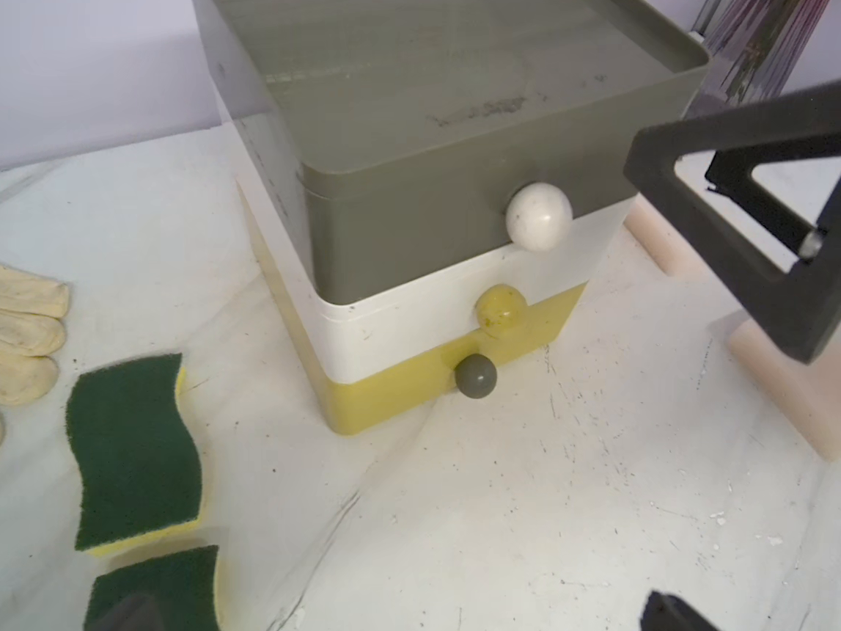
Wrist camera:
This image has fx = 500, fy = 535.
**Question:** If pixel rows were numbered from the bottom of the photo upward, which of the grey knob seen at (474, 372) or the white ball knob seen at (538, 210) would sit on a higher-numbered row?
**Answer:** the white ball knob

**Question:** Is it correct to say that the white ball knob seen at (538, 210) sits farther from the camera than the grey knob seen at (474, 372)?
**Answer:** no

